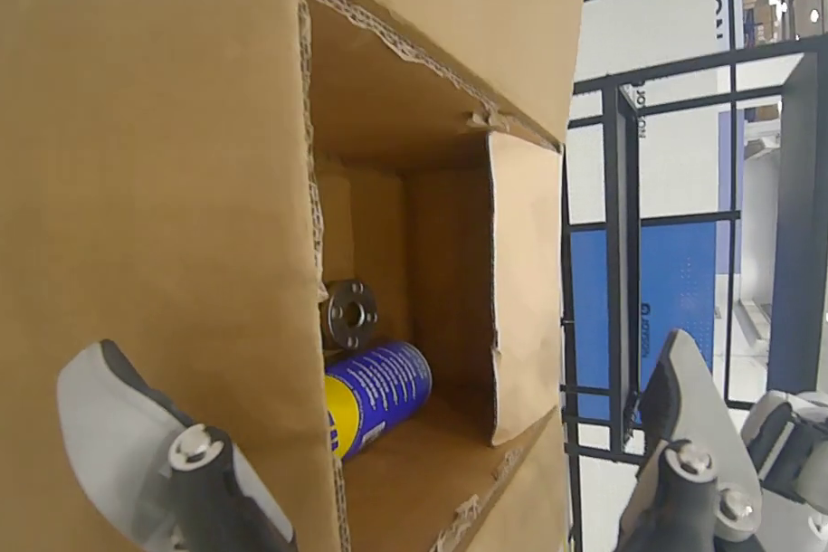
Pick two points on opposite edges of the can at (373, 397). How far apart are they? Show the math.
Actual size ≈ 6.0 cm
Edges: (347, 358), (393, 426)
Size in the image = √((393 - 347)² + (426 - 358)²) = 82 px
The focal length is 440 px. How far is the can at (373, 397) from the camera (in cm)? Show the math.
Depth = focal length × actual size / size in the image = 440 × 6.0 / 82 = 32.2 cm
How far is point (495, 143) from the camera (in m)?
0.30
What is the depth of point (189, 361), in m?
0.12
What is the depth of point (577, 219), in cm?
304.3
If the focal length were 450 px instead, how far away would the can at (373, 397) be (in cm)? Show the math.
Depth = focal length × actual size / size in the image = 450 × 6.0 / 82 = 32.9 cm
